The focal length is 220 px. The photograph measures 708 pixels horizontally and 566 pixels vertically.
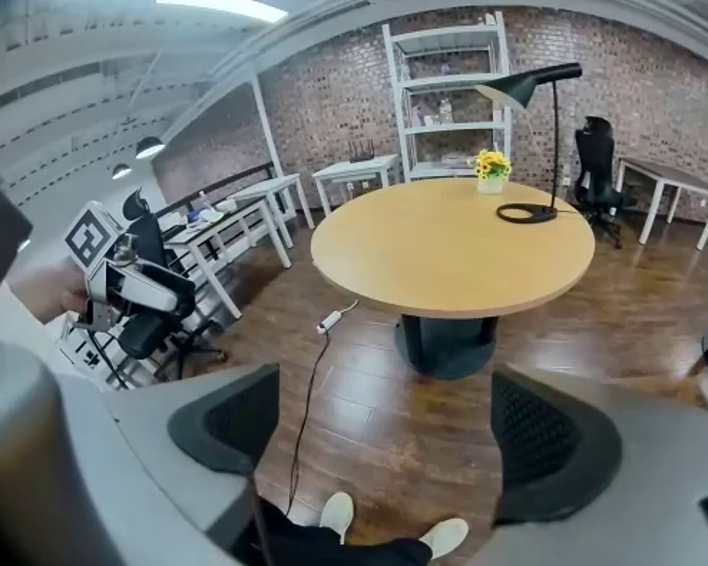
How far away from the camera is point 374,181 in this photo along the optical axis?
2.988m

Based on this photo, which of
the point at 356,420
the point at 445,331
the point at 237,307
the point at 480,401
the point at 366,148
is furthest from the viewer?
the point at 366,148

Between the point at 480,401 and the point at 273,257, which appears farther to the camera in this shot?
the point at 273,257

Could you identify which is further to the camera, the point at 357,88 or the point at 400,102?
the point at 357,88

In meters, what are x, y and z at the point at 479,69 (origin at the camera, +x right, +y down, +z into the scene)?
(1.296, -2.361, 1.469)

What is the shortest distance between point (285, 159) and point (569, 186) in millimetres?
4405

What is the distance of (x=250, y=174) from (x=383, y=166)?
233.2 cm

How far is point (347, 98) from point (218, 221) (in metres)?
2.368

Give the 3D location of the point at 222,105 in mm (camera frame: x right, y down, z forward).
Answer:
(-2667, -3286, 3136)

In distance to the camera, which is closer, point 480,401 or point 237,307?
point 480,401

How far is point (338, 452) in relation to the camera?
905 mm

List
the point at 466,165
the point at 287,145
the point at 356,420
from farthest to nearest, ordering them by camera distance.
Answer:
1. the point at 287,145
2. the point at 466,165
3. the point at 356,420

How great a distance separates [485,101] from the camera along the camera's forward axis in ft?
5.626

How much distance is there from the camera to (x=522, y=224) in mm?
553

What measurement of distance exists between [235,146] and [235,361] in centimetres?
413.7

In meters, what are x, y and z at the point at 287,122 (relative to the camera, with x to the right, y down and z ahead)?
(-1.163, -2.543, 2.953)

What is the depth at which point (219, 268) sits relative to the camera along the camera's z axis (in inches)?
115.61

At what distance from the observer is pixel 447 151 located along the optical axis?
2.295 metres

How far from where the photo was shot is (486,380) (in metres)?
0.934

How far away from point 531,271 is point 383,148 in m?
2.894

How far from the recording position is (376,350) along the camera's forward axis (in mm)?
1298

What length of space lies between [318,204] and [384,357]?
3198 mm

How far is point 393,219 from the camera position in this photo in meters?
0.791
